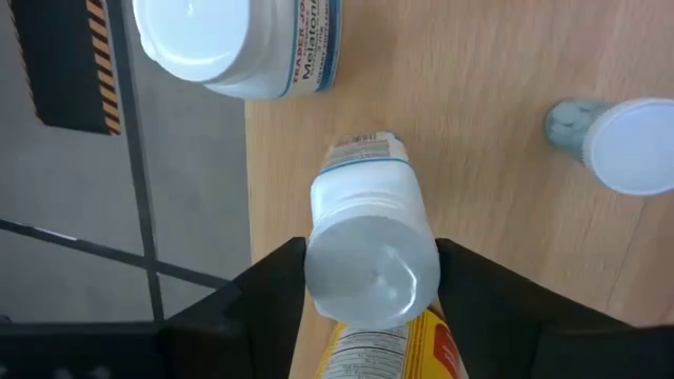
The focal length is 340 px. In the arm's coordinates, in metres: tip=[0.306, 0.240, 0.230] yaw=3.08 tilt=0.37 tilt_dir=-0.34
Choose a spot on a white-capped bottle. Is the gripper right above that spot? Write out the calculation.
White-capped bottle: at (371, 247)
Going straight down, the gripper lands at: (371, 252)
Offset right in the image: about 0.004 m
Offset up in the image: about 0.008 m
Image right, in the arm's axes = (cos(yaw), sin(yaw)) = (cos(3.08), sin(3.08)) = (-0.998, 0.062)
Image up, in the arm's axes = (-sin(yaw), cos(yaw)) = (-0.062, -0.998)
Move = offset right * image right + offset up * image up = 0.004 * (-0.998, 0.062) + 0.008 * (-0.062, -0.998) = (-0.004, -0.008) m
Target = tip + move = (0.306, 0.240) + (-0.004, -0.008) = (0.302, 0.232) m
Distance to move = sqrt((-0.004)^2 + (-0.008)^2) = 0.009 m
Lined up (within 0.02 m)? 0.009 < 0.02, so yes
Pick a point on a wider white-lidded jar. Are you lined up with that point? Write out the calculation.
Wider white-lidded jar: at (244, 42)
Going straight down, the gripper lands at: (371, 252)
Offset right in the image: about -0.033 m
Offset up in the image: about 0.062 m
Image right, in the arm's axes = (cos(yaw), sin(yaw)) = (cos(3.08), sin(3.08)) = (-0.998, 0.062)
Image up, in the arm's axes = (-sin(yaw), cos(yaw)) = (-0.062, -0.998)
Move = offset right * image right + offset up * image up = -0.033 * (-0.998, 0.062) + 0.062 * (-0.062, -0.998) = (0.029, -0.064) m
Target = tip + move = (0.306, 0.240) + (0.029, -0.064) = (0.335, 0.176) m
Distance to move = sqrt(0.029^2 + (-0.064)^2) = 0.070 m
Lined up (within 0.02 m)? 0.070 >= 0.02, so no
